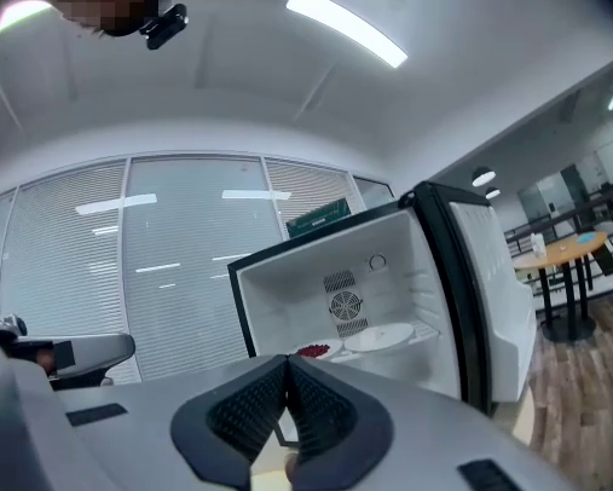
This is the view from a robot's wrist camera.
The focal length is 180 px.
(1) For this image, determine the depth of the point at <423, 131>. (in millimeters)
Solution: 2177
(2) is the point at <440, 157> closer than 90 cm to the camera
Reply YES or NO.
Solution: NO
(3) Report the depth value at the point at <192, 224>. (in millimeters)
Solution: 1092
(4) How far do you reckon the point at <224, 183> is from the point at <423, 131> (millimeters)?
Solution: 2662
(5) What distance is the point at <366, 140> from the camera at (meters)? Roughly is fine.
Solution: 2.77
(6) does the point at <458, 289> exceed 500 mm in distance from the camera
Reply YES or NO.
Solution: NO
